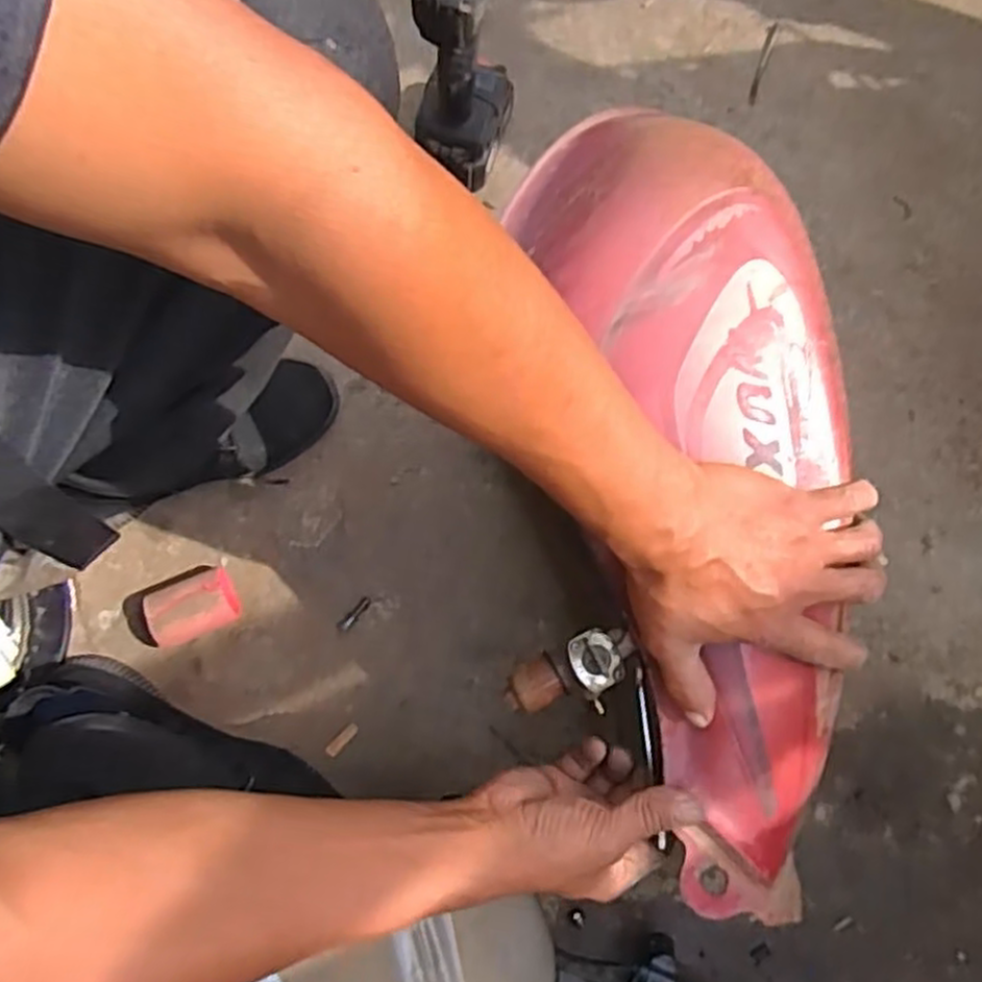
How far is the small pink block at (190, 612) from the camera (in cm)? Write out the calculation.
Edges: (144, 628), (236, 589)
Physical span ≈ 8.5 cm
Span in pixels = √((236 - 144)² + (628 - 589)²) = 100 px
Focal length ≈ 780 px
Distance from the camera = focal length × physical span / span in pixels = 780 × 8.5 / 100 = 66.3 cm
